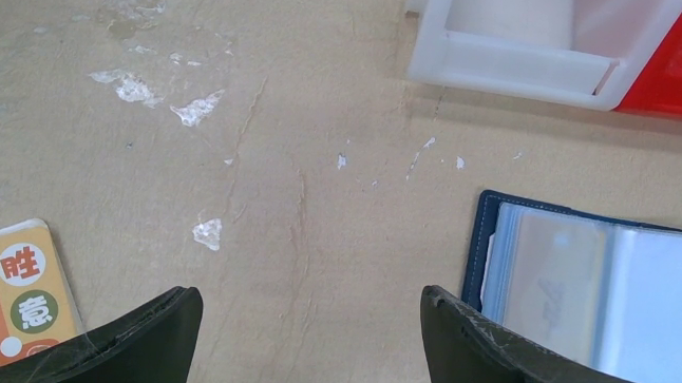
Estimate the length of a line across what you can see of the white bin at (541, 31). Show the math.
True span ~ 12.1 cm
Edges: (418, 36), (663, 36)
Apparent span = 663 - 418 = 245 px
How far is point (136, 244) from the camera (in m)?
0.247
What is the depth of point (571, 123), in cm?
28.0
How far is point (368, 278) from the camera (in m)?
0.259
